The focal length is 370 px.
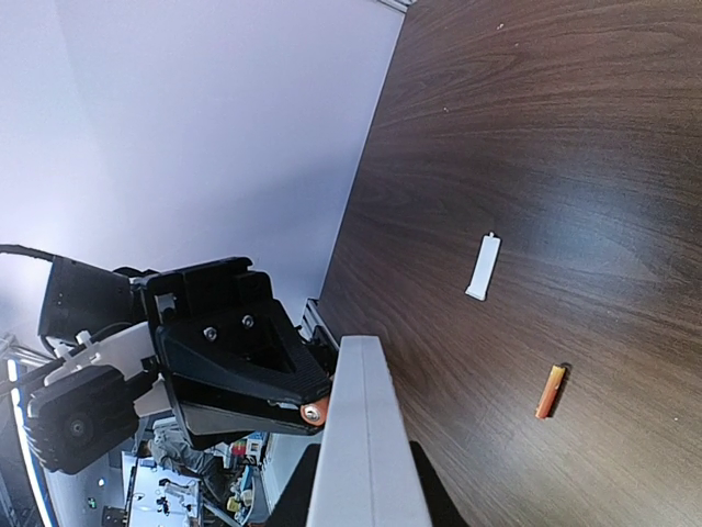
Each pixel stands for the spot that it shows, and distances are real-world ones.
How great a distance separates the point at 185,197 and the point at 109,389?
25.19 inches

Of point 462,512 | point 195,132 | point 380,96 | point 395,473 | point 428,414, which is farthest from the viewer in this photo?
point 380,96

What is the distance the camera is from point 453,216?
41.7 cm

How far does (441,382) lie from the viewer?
1.231 ft

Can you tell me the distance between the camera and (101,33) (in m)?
0.540

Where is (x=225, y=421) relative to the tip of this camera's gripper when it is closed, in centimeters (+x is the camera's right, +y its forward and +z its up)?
(-5.9, 5.4, -1.5)

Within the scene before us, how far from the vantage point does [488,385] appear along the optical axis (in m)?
0.313

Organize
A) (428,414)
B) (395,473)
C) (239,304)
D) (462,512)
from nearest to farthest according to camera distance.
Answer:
(395,473) < (239,304) < (462,512) < (428,414)

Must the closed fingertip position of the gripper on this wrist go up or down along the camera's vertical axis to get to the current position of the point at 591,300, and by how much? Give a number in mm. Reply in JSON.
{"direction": "up", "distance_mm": 26}

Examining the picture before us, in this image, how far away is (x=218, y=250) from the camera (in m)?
0.748

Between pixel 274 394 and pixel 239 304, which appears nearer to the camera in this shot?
pixel 274 394

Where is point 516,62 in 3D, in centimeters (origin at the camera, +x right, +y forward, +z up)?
(18.0, 35.3, 22.4)

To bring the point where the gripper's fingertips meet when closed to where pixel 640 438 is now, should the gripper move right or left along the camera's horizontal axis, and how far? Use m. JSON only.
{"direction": "right", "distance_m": 0.181}

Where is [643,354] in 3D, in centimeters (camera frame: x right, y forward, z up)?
(18.8, 18.8, -6.1)

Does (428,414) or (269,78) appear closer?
(428,414)

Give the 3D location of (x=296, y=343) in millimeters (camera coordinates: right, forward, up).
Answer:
(-26, 160, -36)

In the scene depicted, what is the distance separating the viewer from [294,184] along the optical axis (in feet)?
2.502

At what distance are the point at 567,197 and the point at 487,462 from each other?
0.241 metres

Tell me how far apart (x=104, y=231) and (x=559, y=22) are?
0.840m

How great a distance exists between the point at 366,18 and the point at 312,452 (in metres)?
0.868

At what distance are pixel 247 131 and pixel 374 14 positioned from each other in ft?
1.300

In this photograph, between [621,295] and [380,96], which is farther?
[380,96]

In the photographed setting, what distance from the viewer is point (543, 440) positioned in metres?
0.242

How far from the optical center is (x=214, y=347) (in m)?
0.149

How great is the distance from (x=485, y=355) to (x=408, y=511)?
301 mm

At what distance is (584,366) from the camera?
229 mm

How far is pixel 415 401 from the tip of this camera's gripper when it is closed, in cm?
34.0
